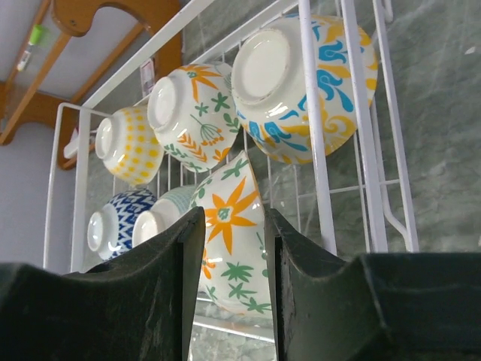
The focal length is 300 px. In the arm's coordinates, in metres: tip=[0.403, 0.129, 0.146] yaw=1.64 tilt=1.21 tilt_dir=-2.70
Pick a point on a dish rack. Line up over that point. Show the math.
Dish rack: at (371, 186)
Going straight down, the gripper lands at: (252, 212)
Offset right in the image ≈ 0.056 m
Offset up in the image ≈ 0.010 m
Image right, in the arm's axes = (cos(yaw), sin(yaw)) = (cos(1.64), sin(1.64)) = (-0.069, 0.998)
Image up, in the arm's axes = (-sin(yaw), cos(yaw)) = (-0.998, -0.069)
Move = offset right * image right + offset up * image up = 0.056 * (-0.069, 0.998) + 0.010 * (-0.998, -0.069) = (-0.014, 0.055) m
New position = tip + move = (0.403, 0.129) + (-0.014, 0.055) = (0.389, 0.184) m
Distance to move = sqrt((-0.014)^2 + 0.055^2) = 0.057 m
Lined up already (within 0.02 m)? 0.057 >= 0.02, so no
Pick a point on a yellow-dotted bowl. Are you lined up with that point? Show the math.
Yellow-dotted bowl: at (131, 152)
Going straight down, the gripper lands at: (252, 212)
Offset right in the image ≈ -0.247 m
Offset up in the image ≈ 0.088 m
Image right, in the arm's axes = (cos(yaw), sin(yaw)) = (cos(1.64), sin(1.64)) = (-0.069, 0.998)
Image up, in the arm's axes = (-sin(yaw), cos(yaw)) = (-0.998, -0.069)
Move = offset right * image right + offset up * image up = -0.247 * (-0.069, 0.998) + 0.088 * (-0.998, -0.069) = (-0.071, -0.253) m
New position = tip + move = (0.403, 0.129) + (-0.071, -0.253) = (0.332, -0.124) m
Distance to move = sqrt((-0.071)^2 + (-0.253)^2) = 0.263 m
Lined up (within 0.02 m)? 0.263 >= 0.02, so no
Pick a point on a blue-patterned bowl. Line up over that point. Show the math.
Blue-patterned bowl: at (110, 225)
Going straight down, the gripper lands at: (252, 212)
Offset right in the image ≈ -0.261 m
Offset up in the image ≈ -0.003 m
Image right, in the arm's axes = (cos(yaw), sin(yaw)) = (cos(1.64), sin(1.64)) = (-0.069, 0.998)
Image up, in the arm's axes = (-sin(yaw), cos(yaw)) = (-0.998, -0.069)
Move = offset right * image right + offset up * image up = -0.261 * (-0.069, 0.998) + (-0.003) * (-0.998, -0.069) = (0.021, -0.260) m
New position = tip + move = (0.403, 0.129) + (0.021, -0.260) = (0.424, -0.131) m
Distance to move = sqrt(0.021^2 + (-0.260)^2) = 0.261 m
Lined up already (within 0.02 m)? 0.261 >= 0.02, so no
